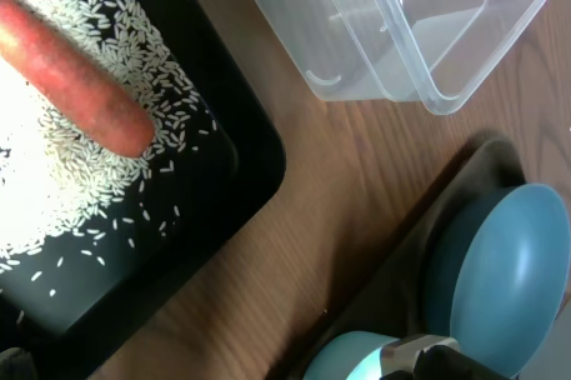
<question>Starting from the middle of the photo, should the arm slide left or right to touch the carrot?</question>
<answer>left</answer>
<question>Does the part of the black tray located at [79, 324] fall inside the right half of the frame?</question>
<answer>no</answer>
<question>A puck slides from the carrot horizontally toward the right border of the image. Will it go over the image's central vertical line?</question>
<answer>yes</answer>
